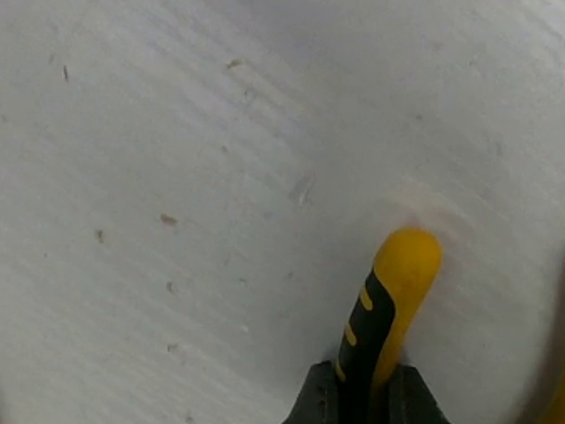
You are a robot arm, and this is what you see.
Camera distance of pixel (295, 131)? Roughly 12.6 cm from the viewpoint.
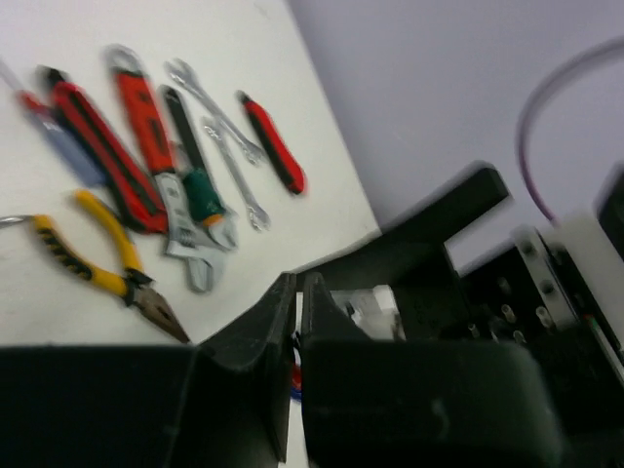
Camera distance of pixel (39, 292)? Roughly 26.8 cm from the viewpoint.
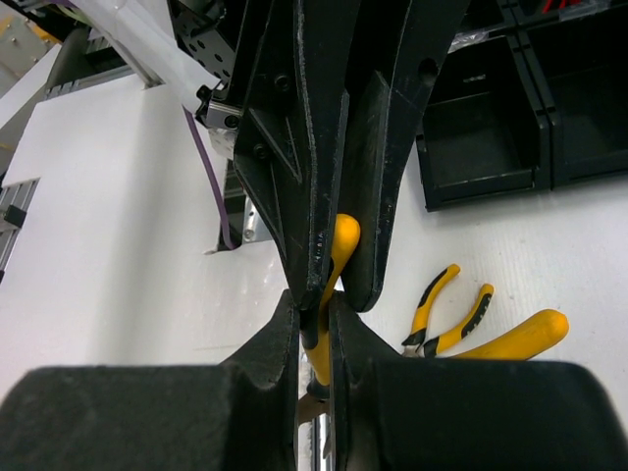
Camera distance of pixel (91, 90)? Roughly 76.2 cm from the viewpoint.
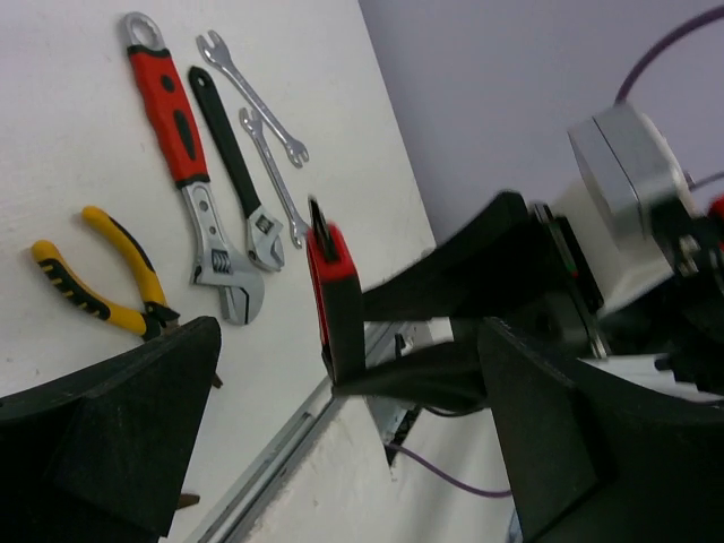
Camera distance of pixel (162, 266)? Roughly 32.7 cm from the viewpoint.
